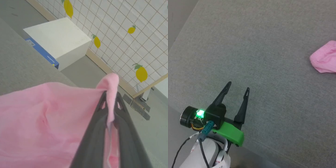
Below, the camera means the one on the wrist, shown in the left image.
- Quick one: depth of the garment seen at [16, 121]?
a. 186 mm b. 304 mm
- a
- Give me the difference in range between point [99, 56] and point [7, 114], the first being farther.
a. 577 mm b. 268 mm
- a
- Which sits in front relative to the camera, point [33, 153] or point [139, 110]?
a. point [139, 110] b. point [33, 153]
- b
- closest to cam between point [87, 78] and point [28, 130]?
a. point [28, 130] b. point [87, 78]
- a
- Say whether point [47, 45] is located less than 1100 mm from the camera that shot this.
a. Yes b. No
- a
